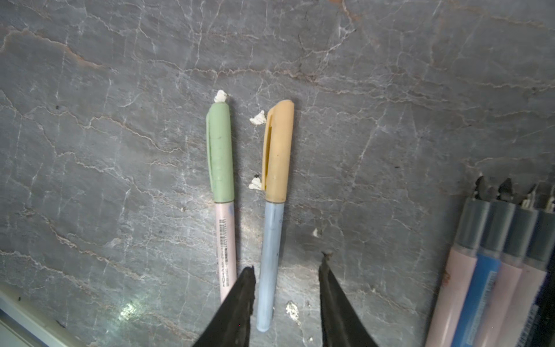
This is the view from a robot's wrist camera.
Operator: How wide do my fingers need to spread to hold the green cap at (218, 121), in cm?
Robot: 1.5 cm
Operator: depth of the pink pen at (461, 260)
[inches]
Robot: 4.4 in
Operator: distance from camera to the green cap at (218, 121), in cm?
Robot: 12.1 cm
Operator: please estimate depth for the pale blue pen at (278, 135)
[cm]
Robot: 11.8 cm
